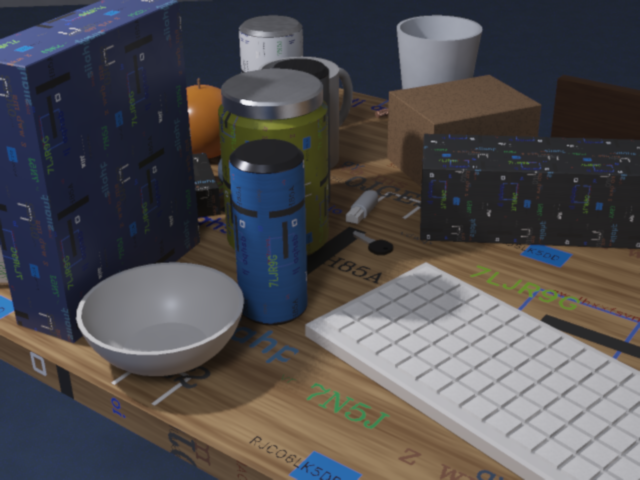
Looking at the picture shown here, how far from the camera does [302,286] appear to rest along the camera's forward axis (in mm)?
701

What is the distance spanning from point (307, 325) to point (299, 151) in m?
0.128

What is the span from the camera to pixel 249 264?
680mm

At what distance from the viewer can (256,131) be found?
723 millimetres

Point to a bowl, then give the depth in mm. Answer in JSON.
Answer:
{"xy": [161, 317], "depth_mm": 705}

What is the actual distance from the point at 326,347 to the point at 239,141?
0.180 m

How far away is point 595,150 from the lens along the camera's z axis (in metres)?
0.808

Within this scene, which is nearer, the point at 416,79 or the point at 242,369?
the point at 242,369

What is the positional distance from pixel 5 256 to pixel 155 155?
0.448ft

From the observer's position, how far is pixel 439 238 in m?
0.813

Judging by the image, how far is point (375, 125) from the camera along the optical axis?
1044 millimetres

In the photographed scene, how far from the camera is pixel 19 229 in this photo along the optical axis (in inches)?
25.90

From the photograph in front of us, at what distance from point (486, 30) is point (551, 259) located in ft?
10.233

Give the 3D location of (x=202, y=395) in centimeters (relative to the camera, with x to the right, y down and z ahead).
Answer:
(-8.0, 10.6, 63.5)

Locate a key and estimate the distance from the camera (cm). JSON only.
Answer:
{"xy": [375, 244], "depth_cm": 80.5}

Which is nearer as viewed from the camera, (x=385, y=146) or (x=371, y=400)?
(x=371, y=400)

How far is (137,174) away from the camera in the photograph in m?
0.713

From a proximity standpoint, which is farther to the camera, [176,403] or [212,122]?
[212,122]

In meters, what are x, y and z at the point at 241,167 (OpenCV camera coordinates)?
(-0.054, -0.050, 0.644)
